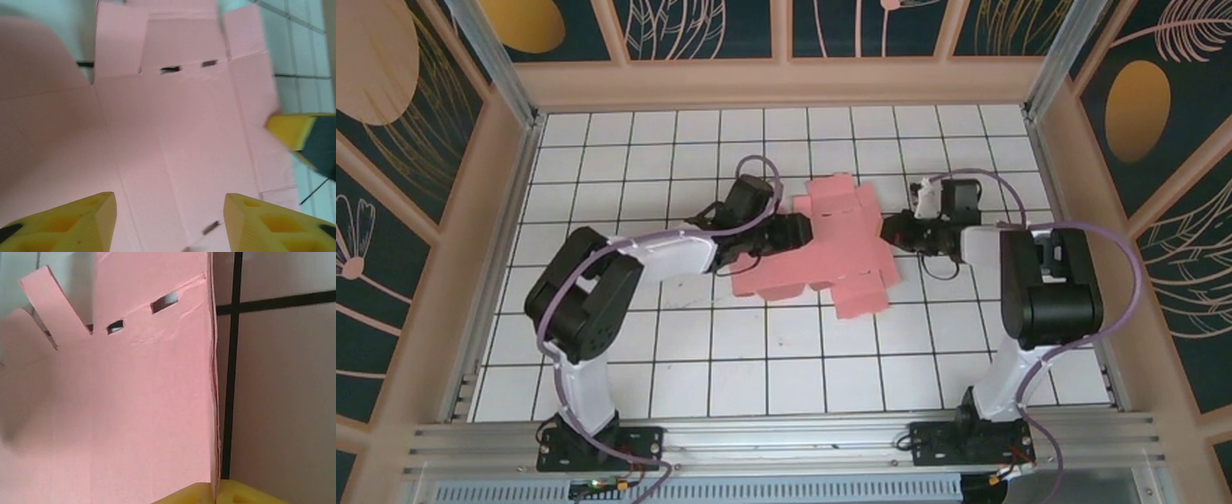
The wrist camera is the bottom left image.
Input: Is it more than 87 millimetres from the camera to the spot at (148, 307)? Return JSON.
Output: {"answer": true}
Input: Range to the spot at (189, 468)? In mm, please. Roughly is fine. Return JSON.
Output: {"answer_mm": 141}
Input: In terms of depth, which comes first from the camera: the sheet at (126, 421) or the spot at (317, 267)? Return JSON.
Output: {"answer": "spot at (317, 267)"}
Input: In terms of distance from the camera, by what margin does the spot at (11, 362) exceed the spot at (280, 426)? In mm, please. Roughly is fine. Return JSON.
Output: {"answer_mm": 180}
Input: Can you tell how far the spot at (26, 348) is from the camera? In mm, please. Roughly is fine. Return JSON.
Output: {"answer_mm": 272}
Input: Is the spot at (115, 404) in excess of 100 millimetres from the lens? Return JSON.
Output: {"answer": true}
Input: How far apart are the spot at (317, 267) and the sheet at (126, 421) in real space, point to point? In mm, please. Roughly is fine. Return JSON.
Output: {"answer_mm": 111}
